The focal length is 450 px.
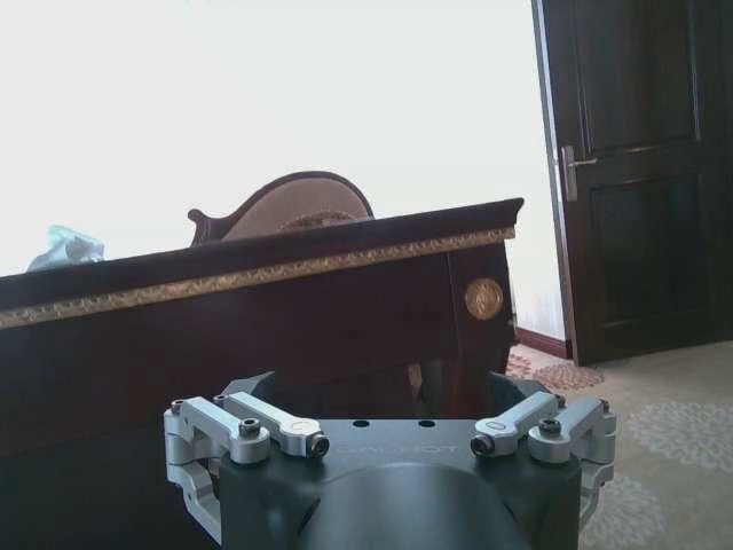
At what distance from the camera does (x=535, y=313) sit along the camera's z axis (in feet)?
7.651

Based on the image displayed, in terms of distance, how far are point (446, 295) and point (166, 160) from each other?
197.5 centimetres

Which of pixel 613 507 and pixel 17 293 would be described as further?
pixel 613 507

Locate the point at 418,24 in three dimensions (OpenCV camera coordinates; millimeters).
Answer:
(342, -1539, 2695)

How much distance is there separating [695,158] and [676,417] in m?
1.178

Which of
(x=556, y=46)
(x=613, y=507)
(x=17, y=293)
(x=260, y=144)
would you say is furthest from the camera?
(x=260, y=144)

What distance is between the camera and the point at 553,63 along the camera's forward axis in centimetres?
187.1

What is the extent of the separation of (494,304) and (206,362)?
0.959ft

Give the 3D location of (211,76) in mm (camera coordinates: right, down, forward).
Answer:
(-718, -961, 2112)

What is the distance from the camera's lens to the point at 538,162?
207.6cm

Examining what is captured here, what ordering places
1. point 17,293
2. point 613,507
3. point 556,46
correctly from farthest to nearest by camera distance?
point 556,46 > point 613,507 > point 17,293

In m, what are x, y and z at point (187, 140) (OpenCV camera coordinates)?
(-0.817, -0.643, 2.075)

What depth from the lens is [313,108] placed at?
7.628ft

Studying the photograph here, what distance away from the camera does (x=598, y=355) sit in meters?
2.012

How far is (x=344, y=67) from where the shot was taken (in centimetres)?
238.6

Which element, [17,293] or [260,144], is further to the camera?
[260,144]

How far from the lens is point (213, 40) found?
2.064m

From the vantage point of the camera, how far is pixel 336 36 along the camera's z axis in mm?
2444

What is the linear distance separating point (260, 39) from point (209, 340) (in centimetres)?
228.1

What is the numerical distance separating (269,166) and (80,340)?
2119 millimetres

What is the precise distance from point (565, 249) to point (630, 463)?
975 millimetres

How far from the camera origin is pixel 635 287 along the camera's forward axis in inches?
78.48

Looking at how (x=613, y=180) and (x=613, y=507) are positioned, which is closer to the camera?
(x=613, y=507)
